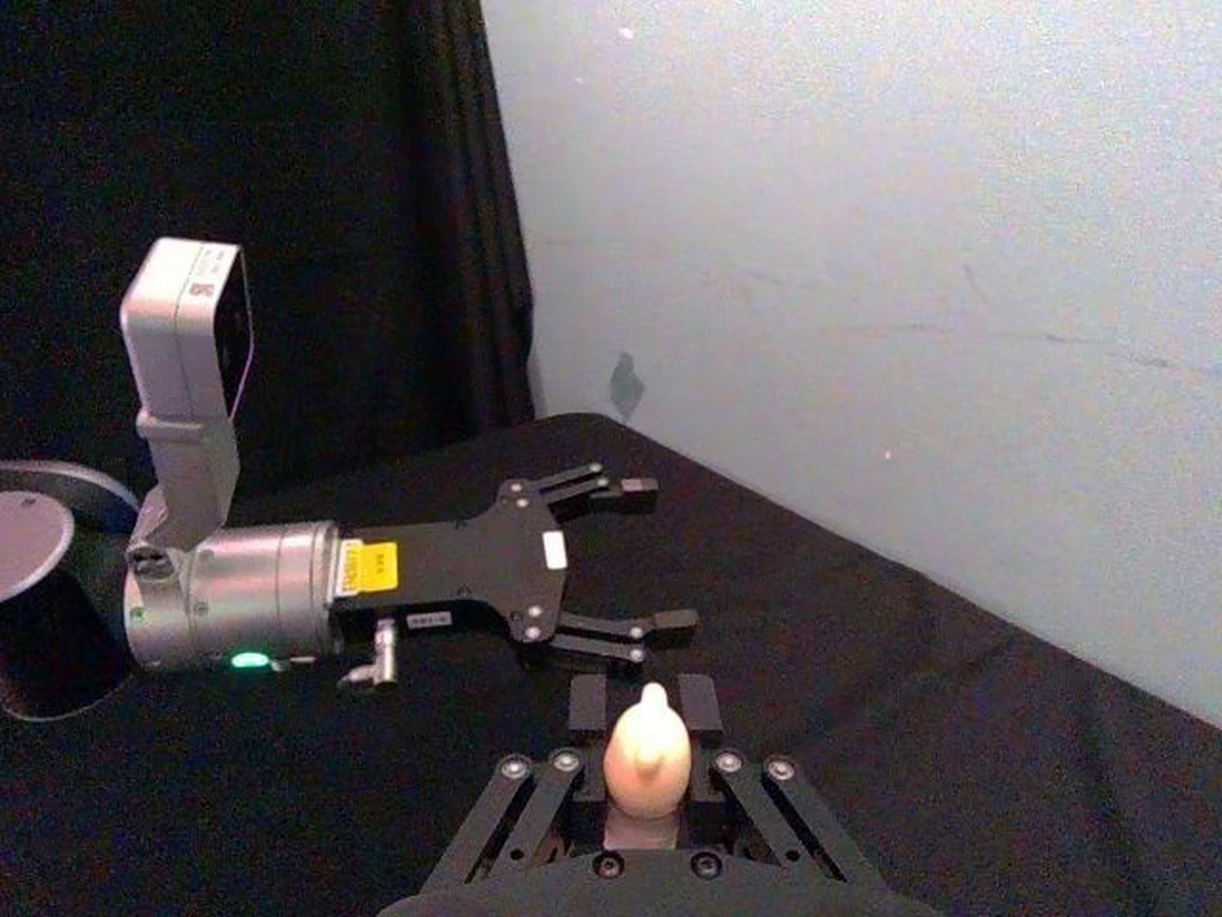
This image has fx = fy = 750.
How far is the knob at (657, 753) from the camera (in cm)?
13.1
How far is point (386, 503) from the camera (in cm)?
69.0
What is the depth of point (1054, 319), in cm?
39.2
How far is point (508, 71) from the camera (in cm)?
81.1
